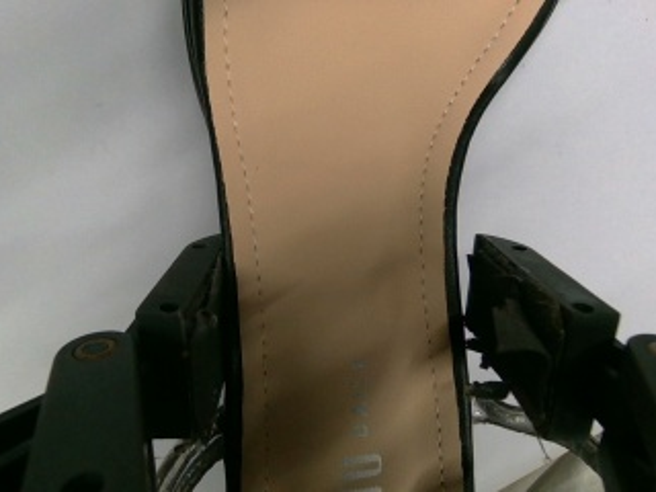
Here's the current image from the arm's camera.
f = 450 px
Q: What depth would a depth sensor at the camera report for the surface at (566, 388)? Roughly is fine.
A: The camera is separated from the surface at (566, 388) by 7 centimeters.
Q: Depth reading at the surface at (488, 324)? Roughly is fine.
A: From the viewpoint of this photo, the surface at (488, 324) is 8 centimeters away.
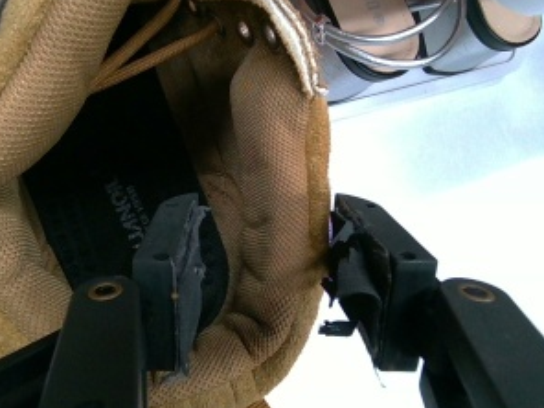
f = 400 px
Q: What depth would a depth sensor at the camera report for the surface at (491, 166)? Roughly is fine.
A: The camera is separated from the surface at (491, 166) by 34 centimeters.
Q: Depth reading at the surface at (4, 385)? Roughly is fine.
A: From the viewpoint of this photo, the surface at (4, 385) is 6 centimeters away.
